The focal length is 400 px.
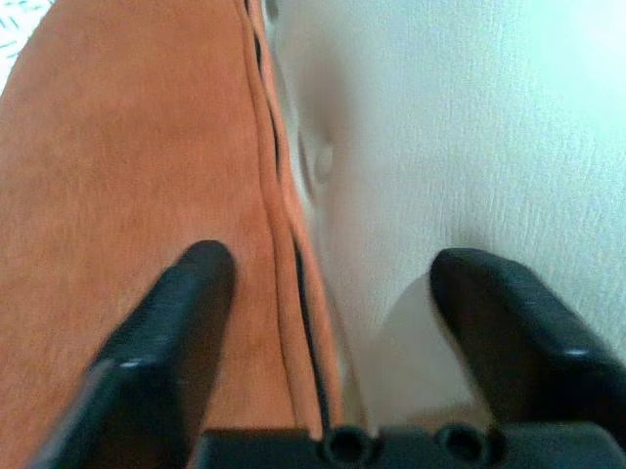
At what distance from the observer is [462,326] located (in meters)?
0.10

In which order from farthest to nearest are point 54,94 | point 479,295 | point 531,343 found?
1. point 54,94
2. point 479,295
3. point 531,343

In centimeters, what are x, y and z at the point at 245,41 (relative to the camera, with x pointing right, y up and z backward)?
(-3.0, 8.3, -17.3)

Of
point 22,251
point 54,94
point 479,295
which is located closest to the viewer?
point 479,295

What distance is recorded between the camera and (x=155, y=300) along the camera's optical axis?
0.236 ft

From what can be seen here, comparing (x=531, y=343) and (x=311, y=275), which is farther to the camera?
(x=311, y=275)

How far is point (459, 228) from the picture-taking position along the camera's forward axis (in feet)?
0.34

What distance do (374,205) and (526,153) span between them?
45mm

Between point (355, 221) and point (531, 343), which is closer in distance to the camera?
point (531, 343)

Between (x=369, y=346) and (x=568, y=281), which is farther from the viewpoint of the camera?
(x=369, y=346)

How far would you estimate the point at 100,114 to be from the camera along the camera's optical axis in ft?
0.47

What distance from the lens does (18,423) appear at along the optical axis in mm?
89

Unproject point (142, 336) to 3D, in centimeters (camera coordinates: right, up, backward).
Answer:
(-2.7, -1.7, -6.3)

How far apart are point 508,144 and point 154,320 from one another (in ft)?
0.31

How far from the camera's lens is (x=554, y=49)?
10.4cm

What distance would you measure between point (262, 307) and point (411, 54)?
9.6 centimetres

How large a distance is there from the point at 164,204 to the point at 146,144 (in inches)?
1.07

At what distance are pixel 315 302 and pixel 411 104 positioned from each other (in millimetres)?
71

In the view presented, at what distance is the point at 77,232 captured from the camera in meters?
0.12

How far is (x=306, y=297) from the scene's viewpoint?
11.9cm

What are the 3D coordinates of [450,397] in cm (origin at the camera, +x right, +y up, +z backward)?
(3.4, -4.1, -9.6)

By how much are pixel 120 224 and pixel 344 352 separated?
7.7 cm

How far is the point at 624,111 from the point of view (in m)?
0.09
